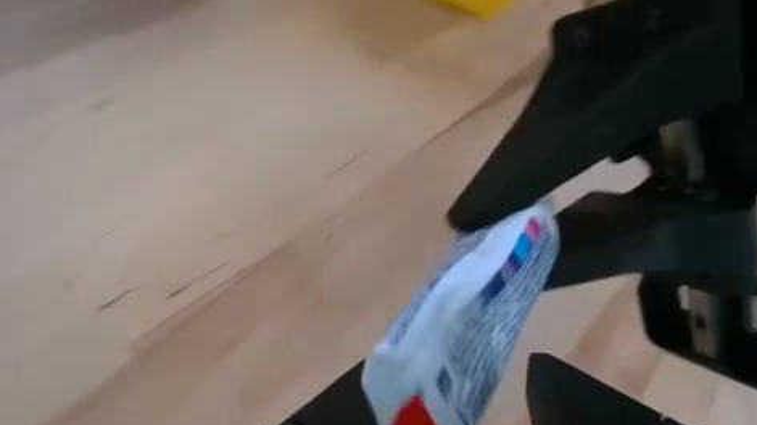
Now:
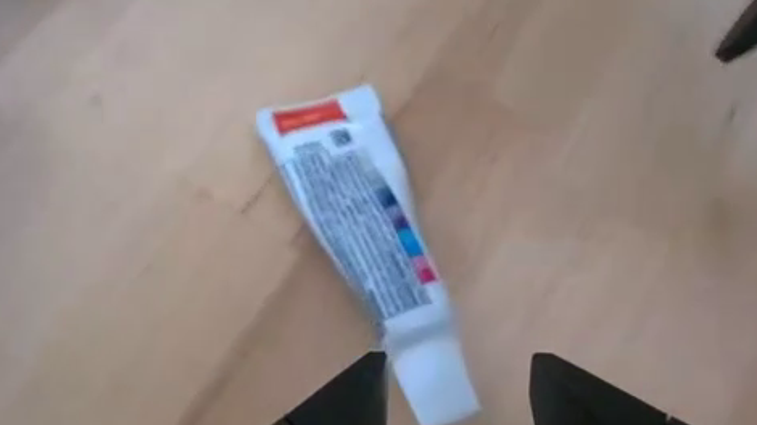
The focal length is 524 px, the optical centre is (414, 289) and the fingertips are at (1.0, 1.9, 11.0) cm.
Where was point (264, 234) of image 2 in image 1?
[114, 330]
